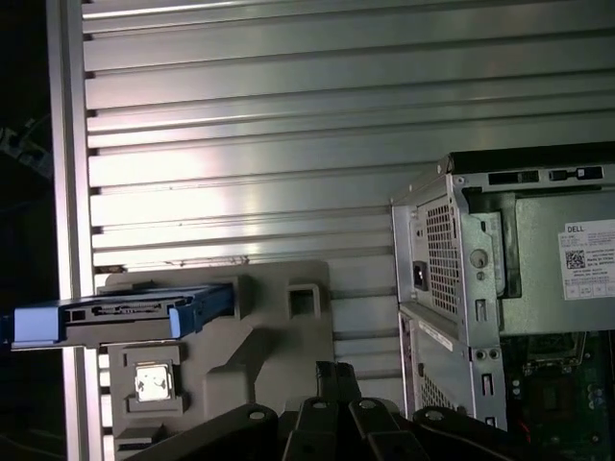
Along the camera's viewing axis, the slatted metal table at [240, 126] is 38.0 cm out.
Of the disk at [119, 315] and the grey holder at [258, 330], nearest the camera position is the disk.
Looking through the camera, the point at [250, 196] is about 37.7 cm away.
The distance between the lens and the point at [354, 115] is 37.7 cm.
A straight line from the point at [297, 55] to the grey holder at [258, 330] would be 27.6 cm long.
